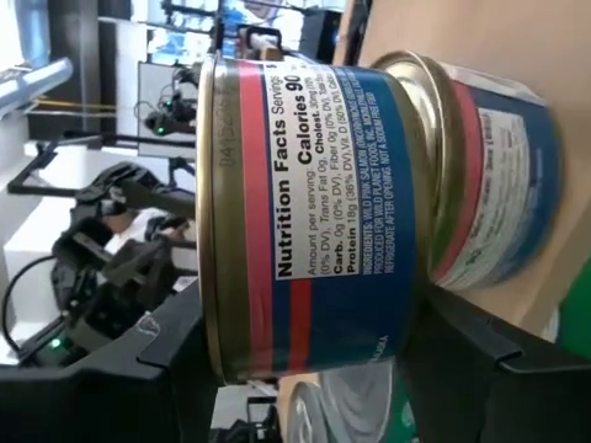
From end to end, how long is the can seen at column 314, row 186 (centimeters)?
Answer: 6.8 centimeters
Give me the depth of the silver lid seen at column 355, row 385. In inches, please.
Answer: 6.8 inches
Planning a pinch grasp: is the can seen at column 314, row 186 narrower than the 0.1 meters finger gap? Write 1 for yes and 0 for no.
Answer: 1
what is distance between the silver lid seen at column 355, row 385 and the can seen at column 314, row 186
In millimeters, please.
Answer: 129 millimeters
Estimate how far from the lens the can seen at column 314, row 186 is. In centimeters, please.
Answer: 7.4 centimeters
